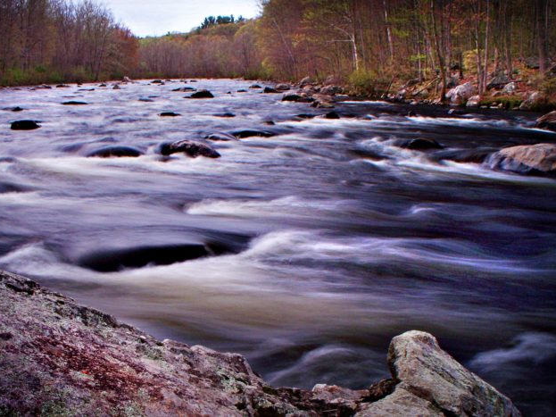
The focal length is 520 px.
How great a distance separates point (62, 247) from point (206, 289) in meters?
1.61

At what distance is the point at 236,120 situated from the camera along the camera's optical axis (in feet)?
51.2

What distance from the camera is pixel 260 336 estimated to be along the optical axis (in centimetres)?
285

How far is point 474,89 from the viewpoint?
22913mm

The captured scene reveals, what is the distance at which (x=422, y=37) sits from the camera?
110ft

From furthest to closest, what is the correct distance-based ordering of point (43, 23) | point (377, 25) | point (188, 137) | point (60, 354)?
point (43, 23) → point (377, 25) → point (188, 137) → point (60, 354)

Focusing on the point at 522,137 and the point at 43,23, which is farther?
the point at 43,23

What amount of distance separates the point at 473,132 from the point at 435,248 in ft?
30.9

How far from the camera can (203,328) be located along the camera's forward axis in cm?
290

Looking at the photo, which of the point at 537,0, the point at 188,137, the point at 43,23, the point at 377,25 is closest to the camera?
the point at 188,137

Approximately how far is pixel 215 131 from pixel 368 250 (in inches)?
338

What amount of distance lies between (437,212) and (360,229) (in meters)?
1.25

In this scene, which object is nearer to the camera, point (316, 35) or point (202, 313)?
point (202, 313)

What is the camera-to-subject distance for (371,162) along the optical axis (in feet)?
31.0

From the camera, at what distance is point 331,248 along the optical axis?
4.55 m

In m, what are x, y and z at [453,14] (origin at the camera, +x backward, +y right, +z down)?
(-26.19, 8.91, -9.81)

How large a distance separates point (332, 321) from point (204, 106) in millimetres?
17587

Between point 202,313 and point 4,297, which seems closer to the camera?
point 4,297

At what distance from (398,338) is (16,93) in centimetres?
2999

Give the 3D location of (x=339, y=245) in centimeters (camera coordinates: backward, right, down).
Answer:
(-467, 56, 33)

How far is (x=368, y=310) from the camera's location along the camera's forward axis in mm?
3253

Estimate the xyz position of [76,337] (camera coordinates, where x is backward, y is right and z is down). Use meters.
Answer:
(-1.37, -0.54, 0.34)

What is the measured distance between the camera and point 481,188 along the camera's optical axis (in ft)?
24.1
